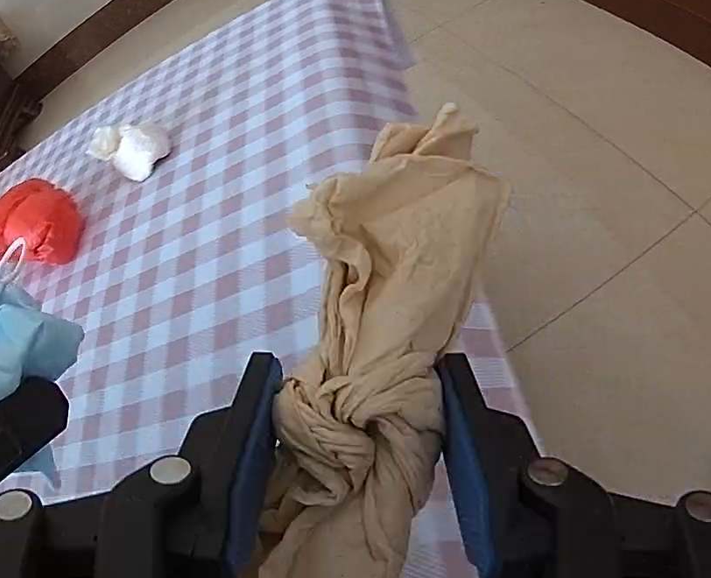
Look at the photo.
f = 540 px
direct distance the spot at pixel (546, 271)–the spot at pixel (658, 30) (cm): 57
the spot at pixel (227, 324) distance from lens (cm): 25
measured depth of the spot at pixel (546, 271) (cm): 71
